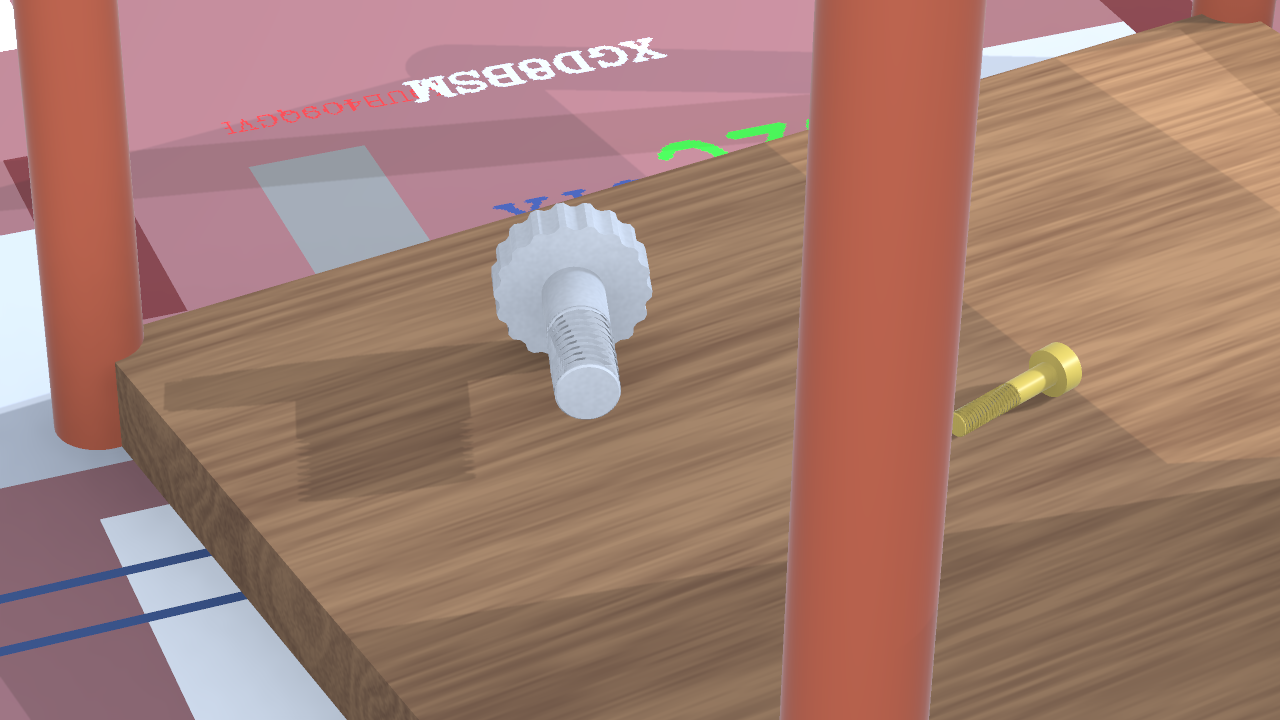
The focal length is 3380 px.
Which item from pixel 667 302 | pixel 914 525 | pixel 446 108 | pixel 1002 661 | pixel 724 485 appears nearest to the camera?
pixel 914 525

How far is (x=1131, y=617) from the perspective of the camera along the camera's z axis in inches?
18.35

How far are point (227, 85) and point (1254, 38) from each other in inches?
7.35

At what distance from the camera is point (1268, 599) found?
470 mm

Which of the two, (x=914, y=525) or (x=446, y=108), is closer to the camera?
(x=914, y=525)

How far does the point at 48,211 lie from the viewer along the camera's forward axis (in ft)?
1.64

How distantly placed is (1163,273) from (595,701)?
0.464ft

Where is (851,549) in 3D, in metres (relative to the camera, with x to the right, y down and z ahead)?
(0.020, 0.018, 0.319)

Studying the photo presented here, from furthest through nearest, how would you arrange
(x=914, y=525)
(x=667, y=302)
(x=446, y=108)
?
(x=446, y=108) → (x=667, y=302) → (x=914, y=525)

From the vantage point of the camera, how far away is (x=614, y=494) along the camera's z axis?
0.49 metres

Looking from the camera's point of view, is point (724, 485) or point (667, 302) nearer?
point (724, 485)

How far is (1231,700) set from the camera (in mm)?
451

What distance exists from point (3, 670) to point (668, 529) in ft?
0.32

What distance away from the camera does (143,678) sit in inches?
18.76

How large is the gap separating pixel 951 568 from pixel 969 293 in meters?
0.07

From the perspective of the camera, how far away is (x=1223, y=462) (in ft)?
1.63

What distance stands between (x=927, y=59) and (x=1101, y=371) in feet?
0.77

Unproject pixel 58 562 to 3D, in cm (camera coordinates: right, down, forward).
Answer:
(-8.6, 3.0, 49.9)

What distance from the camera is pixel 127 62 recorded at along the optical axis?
62.7 cm

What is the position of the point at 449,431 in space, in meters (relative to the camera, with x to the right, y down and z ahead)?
(-0.028, 0.011, 0.501)

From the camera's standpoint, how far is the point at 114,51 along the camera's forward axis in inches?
19.29

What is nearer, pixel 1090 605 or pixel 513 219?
pixel 1090 605

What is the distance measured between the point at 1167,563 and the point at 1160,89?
139 millimetres
